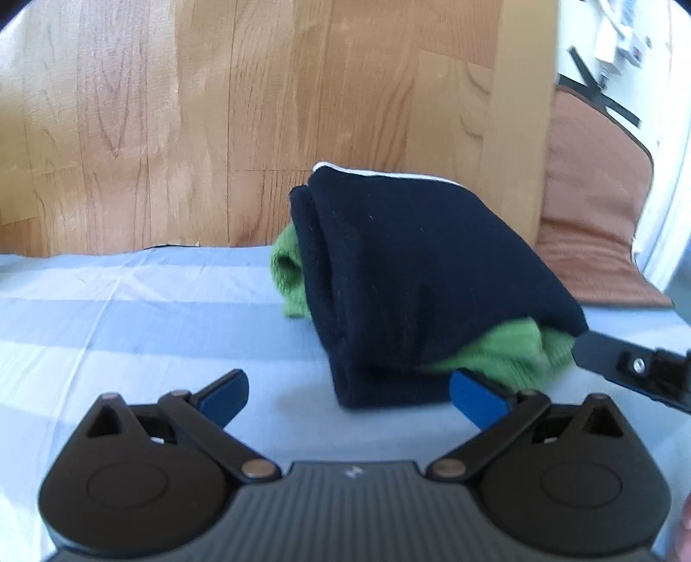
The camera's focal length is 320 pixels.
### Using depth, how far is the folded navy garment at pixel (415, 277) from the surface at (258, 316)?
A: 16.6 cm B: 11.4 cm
B: 11.4 cm

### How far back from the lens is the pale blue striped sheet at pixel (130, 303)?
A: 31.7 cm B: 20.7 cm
B: 20.7 cm

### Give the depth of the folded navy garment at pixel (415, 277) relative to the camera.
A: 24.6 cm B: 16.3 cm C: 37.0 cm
B: 16.3 cm

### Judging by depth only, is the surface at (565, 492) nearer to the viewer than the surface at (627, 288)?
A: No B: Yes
B: Yes

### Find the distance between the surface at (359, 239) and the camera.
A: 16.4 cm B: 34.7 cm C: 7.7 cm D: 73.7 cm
A: 16.4 cm

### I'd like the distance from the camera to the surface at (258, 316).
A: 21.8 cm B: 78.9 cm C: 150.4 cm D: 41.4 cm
A: 21.8 cm

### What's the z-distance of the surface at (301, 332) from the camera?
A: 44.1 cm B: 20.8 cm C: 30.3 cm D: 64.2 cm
B: 20.8 cm

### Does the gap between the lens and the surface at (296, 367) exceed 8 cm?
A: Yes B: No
A: Yes

